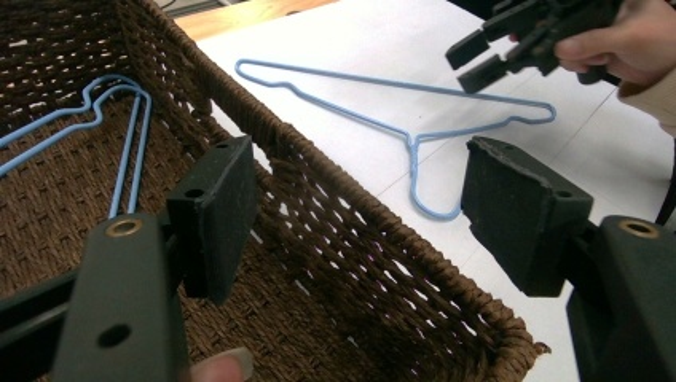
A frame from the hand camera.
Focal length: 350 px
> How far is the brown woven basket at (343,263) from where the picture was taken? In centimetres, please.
Approximately 18.9 centimetres.
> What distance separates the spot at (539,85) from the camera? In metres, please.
Around 0.475 metres.
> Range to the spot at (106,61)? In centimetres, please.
That's 31.4 centimetres.
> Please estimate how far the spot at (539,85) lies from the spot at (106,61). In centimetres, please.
Around 51.8 centimetres, point to point.
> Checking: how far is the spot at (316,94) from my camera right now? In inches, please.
Its depth is about 15.3 inches.
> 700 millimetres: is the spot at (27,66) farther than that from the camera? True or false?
False.
